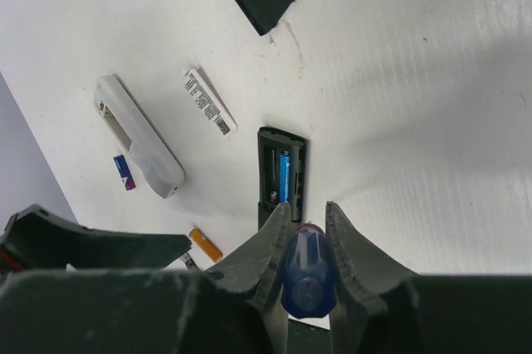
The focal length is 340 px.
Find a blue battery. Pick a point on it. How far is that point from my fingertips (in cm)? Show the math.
Where the fingertips would meet: pixel (309, 209), depth ≈ 14.9 cm
Blue battery: pixel (120, 161), depth ≈ 39.5 cm
Forward = object depth − fingertip depth = 39.5 − 14.9 = 24.6 cm
Right of the fingertips ≈ -22.2 cm
Down from the fingertips ≈ -2.6 cm
Total distance = √(forward² + right² + down²) = √(24.6² + (-22.2)² + (-2.6)²) = 33.2 cm
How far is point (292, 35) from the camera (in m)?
0.200
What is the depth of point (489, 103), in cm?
15.2
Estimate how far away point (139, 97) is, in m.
0.325
